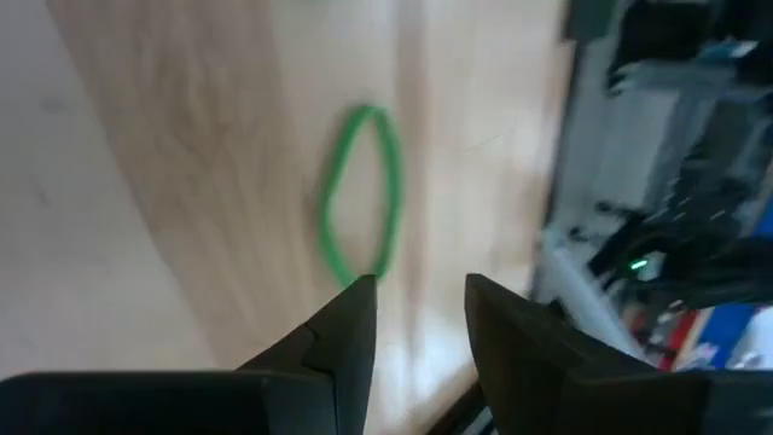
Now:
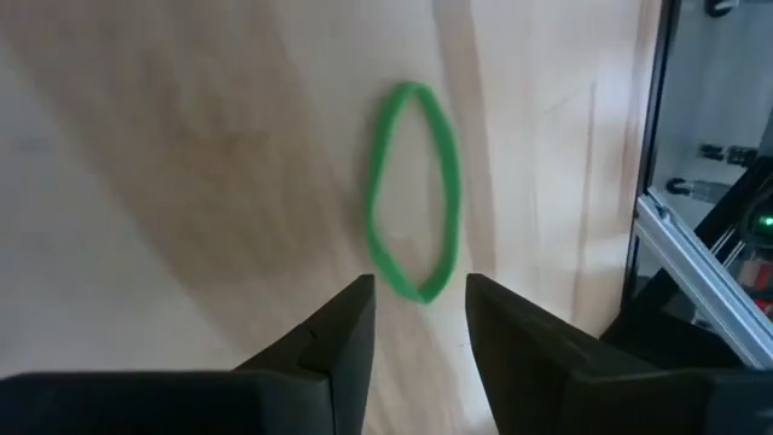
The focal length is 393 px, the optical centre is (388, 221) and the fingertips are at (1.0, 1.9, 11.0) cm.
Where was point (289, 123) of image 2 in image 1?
[270, 124]
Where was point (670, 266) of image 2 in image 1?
[562, 293]
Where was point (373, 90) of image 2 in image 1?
[340, 107]
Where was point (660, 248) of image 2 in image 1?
[555, 275]
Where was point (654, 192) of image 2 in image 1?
[554, 227]
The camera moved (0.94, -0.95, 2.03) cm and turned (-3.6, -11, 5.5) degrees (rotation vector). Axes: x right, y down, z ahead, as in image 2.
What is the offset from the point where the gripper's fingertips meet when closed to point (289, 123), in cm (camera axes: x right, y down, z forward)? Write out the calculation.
In image 1: (270, 124)
Lens distortion: small
Without the rotation = (270, 124) rotated by (3.6, 11, -5.5) degrees = (338, 110)
Parallax in x = 338 - 289 = 49 px
Pixels from centre = 338 - 388 = -50 px
Depth = (focal length * move right - pixels from centre * move ahead) / parallax = (393 * 0.94 - (-50) * 2.03) / 49 = (369.42 - (-101.5)) / 49 = 470.92 / 49 = 9.6 cm
Right of the camera = (x - centre x) * depth / focal length = (289 - 388) * 9.6 / 393 = -2.4 cm
Down from the camera = (y - centre y) * depth / focal length = (123 - 221) * 9.6 / 393 = -2.4 cm
Offset = (right, down, depth) - fingertips = (-2.4, -2.4, 9.6) - (1.0, 1.9, 11.0) = (-3.4, -4.3, -1.4) cm
Is that point where the fingertips would close? no
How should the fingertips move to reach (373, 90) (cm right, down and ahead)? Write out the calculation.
In image 1: (340, 107)
Lens distortion: small
Without the rotation = (340, 107) rotated by (3.6, 11, -5.5) degrees = (403, 82)
Parallax in x = 403 - 373 = 30 px
Pixels from centre = 403 - 388 = 15 px
Depth = (focal length * move right - pixels from centre * move ahead) / parallax = (393 * 0.94 - 15 * 2.03) / 30 = (369.42 - 30.45) / 30 = 338.97 / 30 = 11.3 cm
Right of the camera = (x - centre x) * depth / focal length = (373 - 388) * 11.3 / 393 = -0.4 cm
Down from the camera = (y - centre y) * depth / focal length = (90 - 221) * 11.3 / 393 = -3.8 cm
Offset = (right, down, depth) - fingertips = (-0.4, -3.8, 11.3) - (1.0, 1.9, 11.0) = (-1.4, -5.7, 0.3) cm
Is that point where the fingertips would close? no
